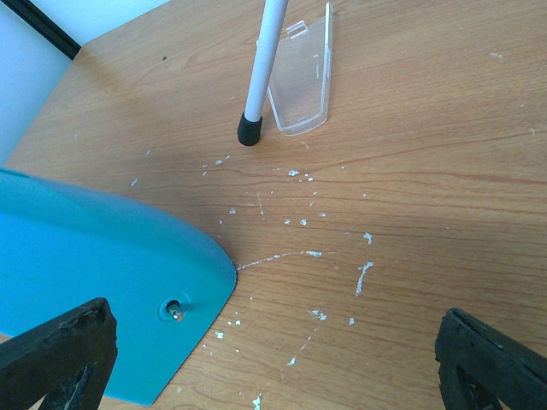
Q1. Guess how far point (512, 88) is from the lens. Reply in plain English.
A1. The depth is 7.7 inches.

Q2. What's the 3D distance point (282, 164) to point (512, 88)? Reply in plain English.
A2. It's about 6.1 inches.

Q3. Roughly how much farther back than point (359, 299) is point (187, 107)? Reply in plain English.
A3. by 7.5 inches

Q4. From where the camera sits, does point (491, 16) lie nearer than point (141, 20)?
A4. Yes.

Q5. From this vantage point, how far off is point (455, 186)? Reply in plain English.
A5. Its depth is about 7.3 inches.

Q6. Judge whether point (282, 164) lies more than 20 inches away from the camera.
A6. No.

